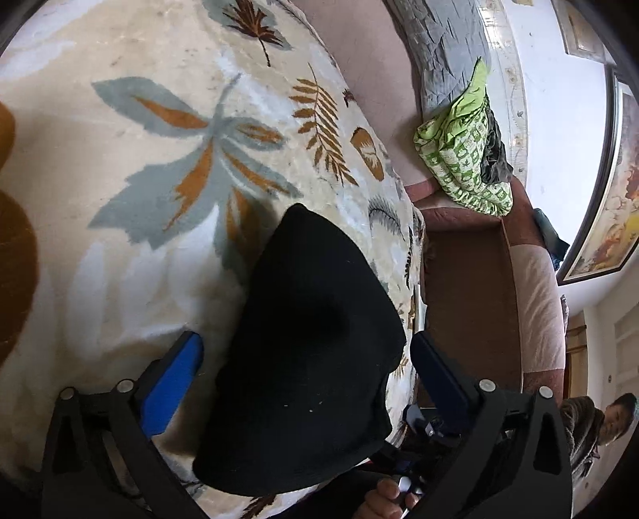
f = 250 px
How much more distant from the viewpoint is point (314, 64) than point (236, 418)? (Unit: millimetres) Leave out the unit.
176

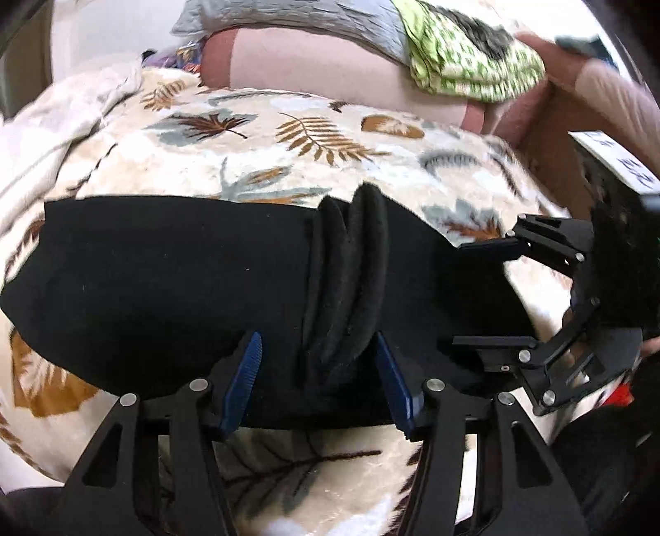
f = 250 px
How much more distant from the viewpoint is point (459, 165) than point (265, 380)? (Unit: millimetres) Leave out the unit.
239

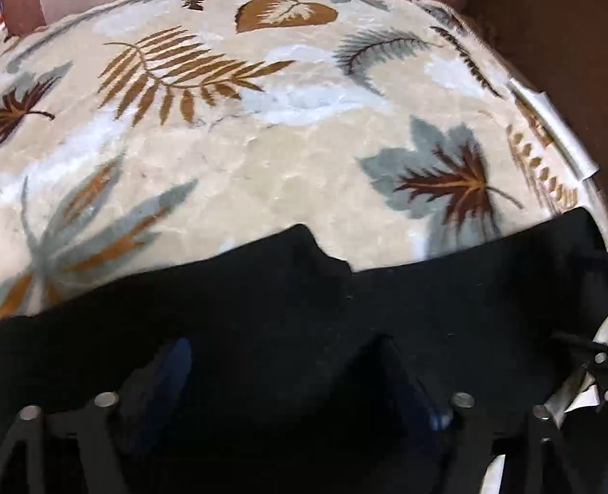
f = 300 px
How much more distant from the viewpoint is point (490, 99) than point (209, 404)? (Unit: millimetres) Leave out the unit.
178

